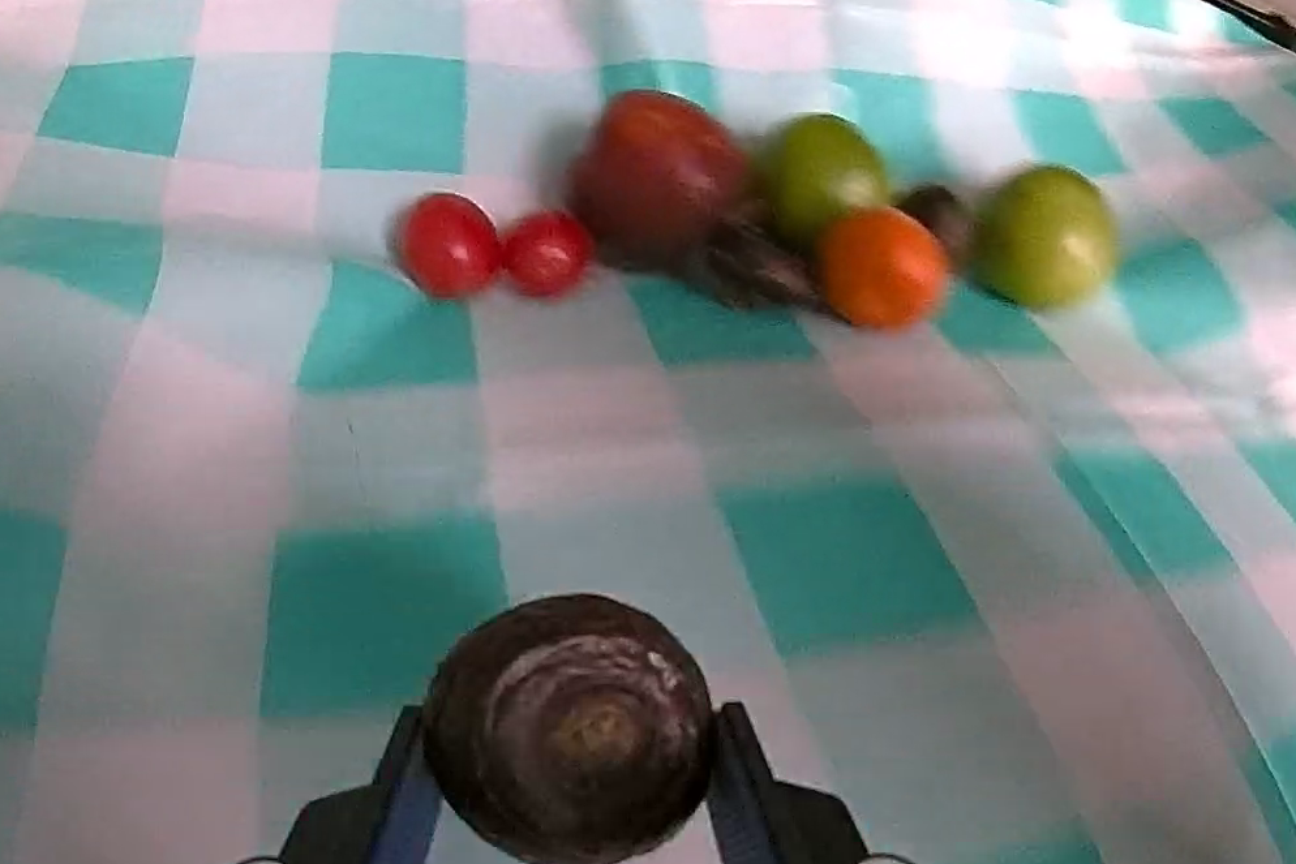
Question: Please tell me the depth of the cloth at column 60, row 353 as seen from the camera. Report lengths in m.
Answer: 0.172 meters.

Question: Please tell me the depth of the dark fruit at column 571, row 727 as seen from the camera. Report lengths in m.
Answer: 0.104 meters.

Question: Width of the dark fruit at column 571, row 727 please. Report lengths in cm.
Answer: 4.1 centimeters.

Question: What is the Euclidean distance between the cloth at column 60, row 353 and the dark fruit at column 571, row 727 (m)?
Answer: 0.164 meters.

